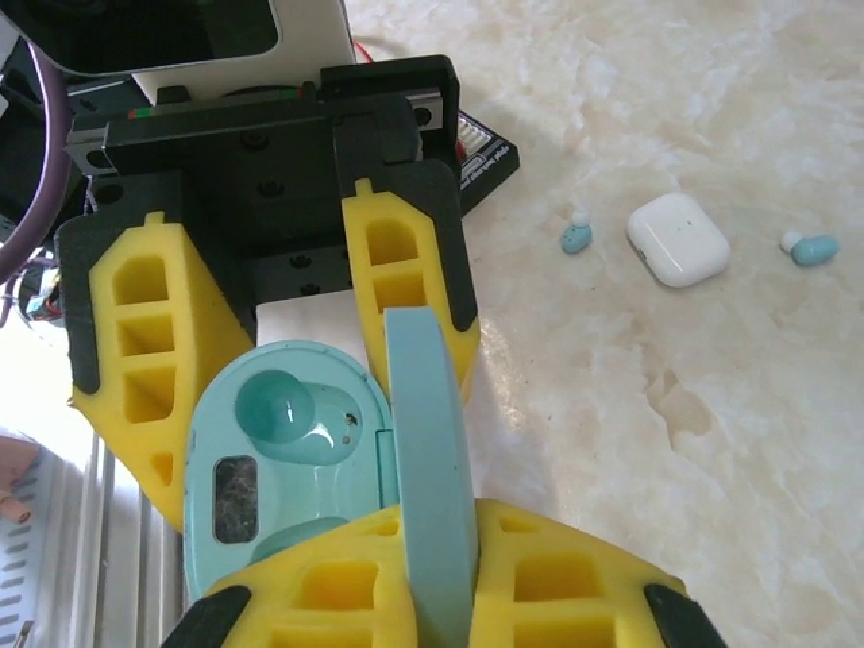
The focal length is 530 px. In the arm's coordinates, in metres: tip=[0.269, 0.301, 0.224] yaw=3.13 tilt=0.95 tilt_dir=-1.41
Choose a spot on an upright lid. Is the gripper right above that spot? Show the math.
Upright lid: pixel (429, 446)
Where the gripper would land: (435, 530)
Gap right in the picture ≈ 0.007 m
Gap up in the picture ≈ 0.006 m
Picture right, in the arm's axes = (cos(yaw), sin(yaw)) = (cos(3.13), sin(3.13)) = (-1.000, 0.012)
Picture up, in the arm's axes = (-sin(yaw), cos(yaw)) = (-0.012, -1.000)
Move = gap right * picture right + gap up * picture up = 0.007 * (-1.000, 0.012) + 0.006 * (-0.012, -1.000) = (-0.007, -0.006) m
Target = tip + move = (0.269, 0.301) + (-0.007, -0.006) = (0.262, 0.295) m
Length of the move = sqrt((-0.007)^2 + (-0.006)^2) = 0.009 m
Lined up (within 0.02 m)? 0.009 < 0.02, so yes
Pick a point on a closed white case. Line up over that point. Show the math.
Closed white case: pixel (678, 239)
Where the gripper would land: (435, 530)
Gap right in the picture ≈ 0.107 m
Gap up in the picture ≈ 0.178 m
Picture right, in the arm's axes = (cos(yaw), sin(yaw)) = (cos(3.13), sin(3.13)) = (-1.000, 0.012)
Picture up, in the arm's axes = (-sin(yaw), cos(yaw)) = (-0.012, -1.000)
Move = gap right * picture right + gap up * picture up = 0.107 * (-1.000, 0.012) + 0.178 * (-0.012, -1.000) = (-0.109, -0.177) m
Target = tip + move = (0.269, 0.301) + (-0.109, -0.177) = (0.160, 0.124) m
Length of the move = sqrt((-0.109)^2 + (-0.177)^2) = 0.208 m
Lined up before the move (within 0.02 m)? 0.208 >= 0.02, so no
